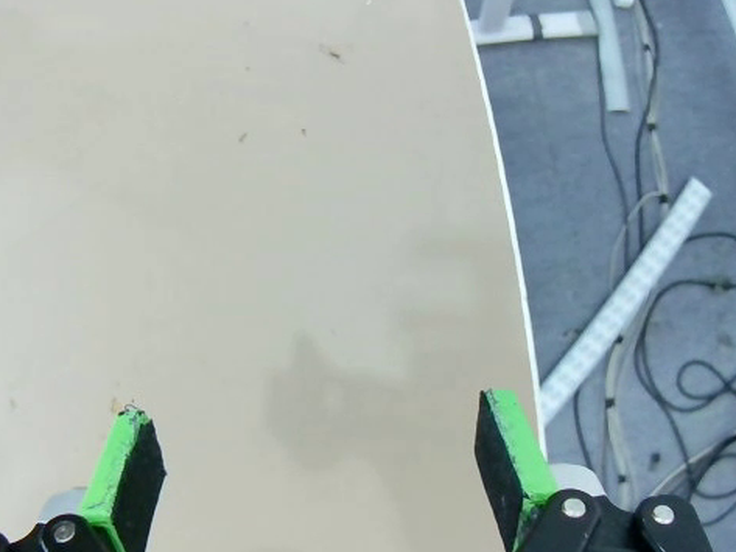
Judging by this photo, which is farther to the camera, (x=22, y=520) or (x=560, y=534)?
(x=22, y=520)

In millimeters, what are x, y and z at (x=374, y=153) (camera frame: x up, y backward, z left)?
(62, -280, -3)

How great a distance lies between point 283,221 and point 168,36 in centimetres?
14.3

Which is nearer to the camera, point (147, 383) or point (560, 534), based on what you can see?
point (560, 534)

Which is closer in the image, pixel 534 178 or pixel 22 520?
pixel 22 520

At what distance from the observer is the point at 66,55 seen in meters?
0.315

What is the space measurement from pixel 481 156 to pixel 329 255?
91 mm

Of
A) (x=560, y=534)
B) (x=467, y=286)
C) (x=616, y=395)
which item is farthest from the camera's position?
(x=616, y=395)

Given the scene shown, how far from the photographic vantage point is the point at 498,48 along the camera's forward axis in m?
1.159

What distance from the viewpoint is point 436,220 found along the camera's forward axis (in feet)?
0.893

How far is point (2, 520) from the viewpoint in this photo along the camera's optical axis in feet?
0.915

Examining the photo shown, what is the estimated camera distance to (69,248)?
295 millimetres

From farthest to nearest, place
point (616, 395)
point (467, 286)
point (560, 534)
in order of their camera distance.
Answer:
1. point (616, 395)
2. point (467, 286)
3. point (560, 534)

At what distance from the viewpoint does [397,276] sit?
0.888ft

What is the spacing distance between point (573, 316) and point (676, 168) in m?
0.404

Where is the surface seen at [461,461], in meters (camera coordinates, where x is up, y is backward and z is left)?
(-0.087, -0.254, -0.045)

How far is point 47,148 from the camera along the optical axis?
0.307m

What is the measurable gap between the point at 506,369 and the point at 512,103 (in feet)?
3.294

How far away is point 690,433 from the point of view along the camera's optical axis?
101.2 cm

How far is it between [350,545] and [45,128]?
304 millimetres

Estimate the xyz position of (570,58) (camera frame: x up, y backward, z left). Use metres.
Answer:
(0.482, -1.139, -0.451)

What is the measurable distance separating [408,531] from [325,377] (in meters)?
0.086

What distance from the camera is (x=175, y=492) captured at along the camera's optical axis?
268mm
